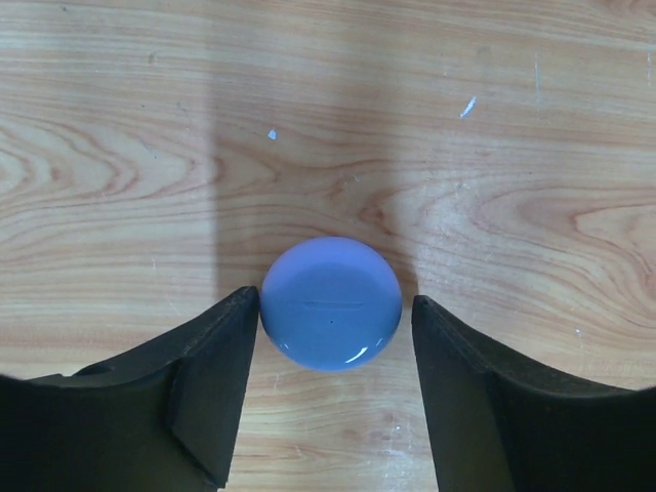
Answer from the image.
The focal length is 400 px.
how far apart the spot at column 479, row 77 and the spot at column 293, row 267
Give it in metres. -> 0.085 m
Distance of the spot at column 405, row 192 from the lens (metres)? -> 0.139 m
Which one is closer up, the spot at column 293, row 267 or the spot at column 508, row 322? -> the spot at column 293, row 267
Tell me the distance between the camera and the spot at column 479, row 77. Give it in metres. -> 0.126 m
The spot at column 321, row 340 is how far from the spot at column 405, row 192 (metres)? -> 0.058 m
